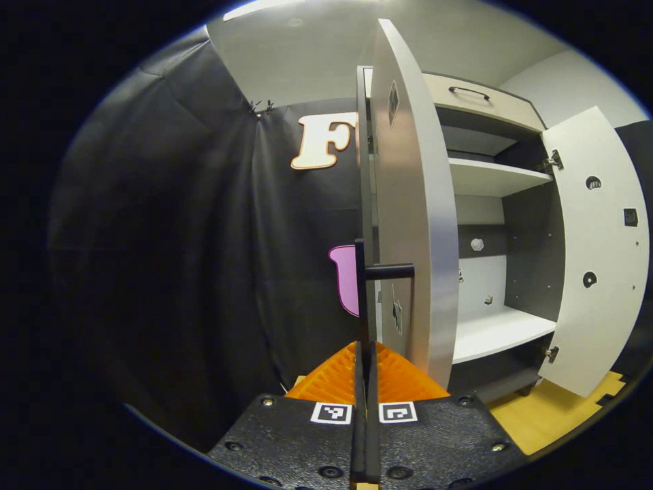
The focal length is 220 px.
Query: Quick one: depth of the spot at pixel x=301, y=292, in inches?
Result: The spot at pixel x=301, y=292 sits about 32.0 in away.
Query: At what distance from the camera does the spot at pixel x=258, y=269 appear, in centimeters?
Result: 82.2 cm, roughly.
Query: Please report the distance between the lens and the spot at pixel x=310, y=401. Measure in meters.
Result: Somewhere near 0.064 m.
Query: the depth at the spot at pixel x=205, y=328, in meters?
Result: Its depth is about 0.476 m.
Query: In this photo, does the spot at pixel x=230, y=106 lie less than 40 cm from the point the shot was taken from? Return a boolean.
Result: false
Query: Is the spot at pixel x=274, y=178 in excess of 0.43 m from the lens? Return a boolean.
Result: true
